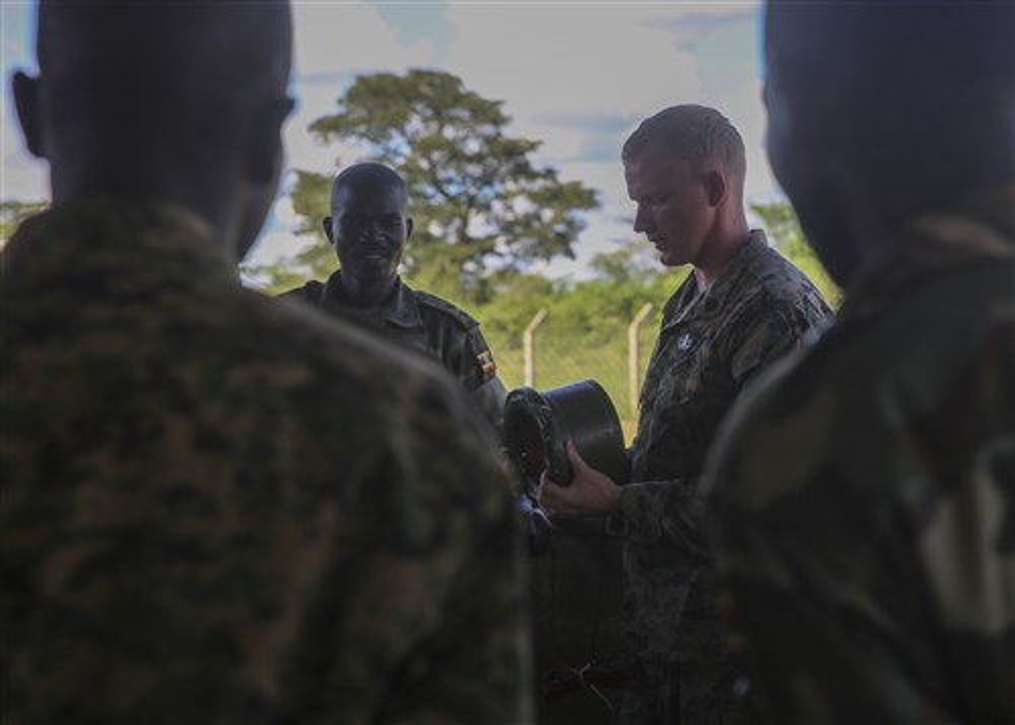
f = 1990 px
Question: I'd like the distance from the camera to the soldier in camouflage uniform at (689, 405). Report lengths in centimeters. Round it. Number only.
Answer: 285

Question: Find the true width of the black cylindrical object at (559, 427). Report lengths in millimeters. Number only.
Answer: 185

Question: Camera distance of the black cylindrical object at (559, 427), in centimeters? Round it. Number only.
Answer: 308

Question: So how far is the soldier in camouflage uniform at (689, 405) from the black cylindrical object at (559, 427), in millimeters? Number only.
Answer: 299

